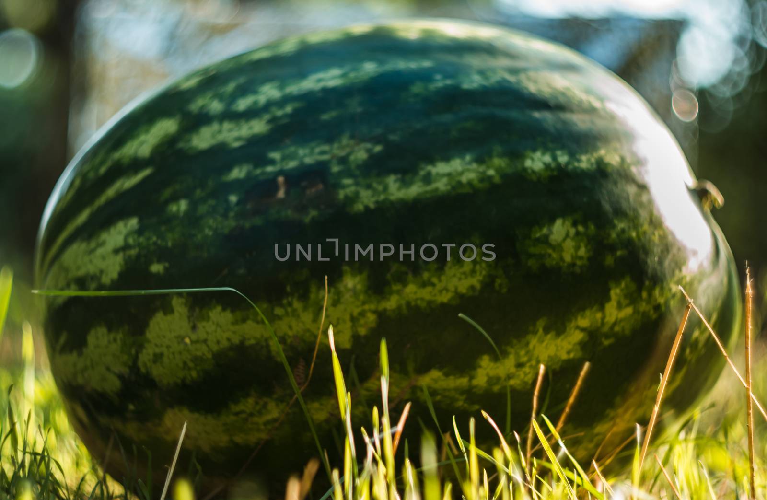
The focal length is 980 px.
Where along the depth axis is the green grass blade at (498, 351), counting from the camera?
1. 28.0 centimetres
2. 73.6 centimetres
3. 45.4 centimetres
3. 45.4 centimetres
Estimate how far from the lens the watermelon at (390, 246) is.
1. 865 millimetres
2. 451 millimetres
2. 451 millimetres
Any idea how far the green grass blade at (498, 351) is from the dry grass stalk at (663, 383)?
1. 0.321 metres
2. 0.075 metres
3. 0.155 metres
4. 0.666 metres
2. 0.075 metres
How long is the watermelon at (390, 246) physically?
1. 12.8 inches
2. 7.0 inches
1. 12.8 inches
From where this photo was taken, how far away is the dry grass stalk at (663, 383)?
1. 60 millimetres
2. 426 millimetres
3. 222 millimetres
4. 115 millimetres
2. 426 millimetres
